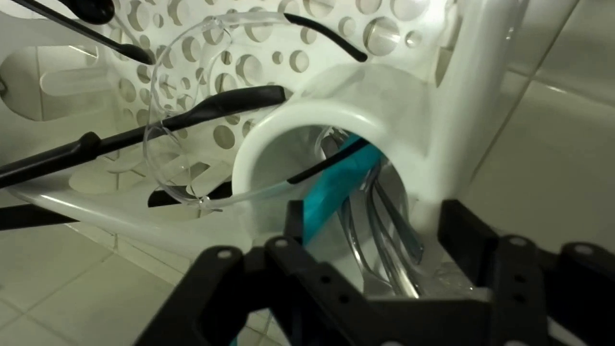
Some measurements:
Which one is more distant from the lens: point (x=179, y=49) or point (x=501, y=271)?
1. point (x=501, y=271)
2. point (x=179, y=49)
2
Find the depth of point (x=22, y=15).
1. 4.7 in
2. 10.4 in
2
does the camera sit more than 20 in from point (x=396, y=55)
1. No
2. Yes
1
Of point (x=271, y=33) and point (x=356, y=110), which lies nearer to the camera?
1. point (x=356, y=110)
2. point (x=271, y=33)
1
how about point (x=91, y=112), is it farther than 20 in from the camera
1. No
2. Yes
1
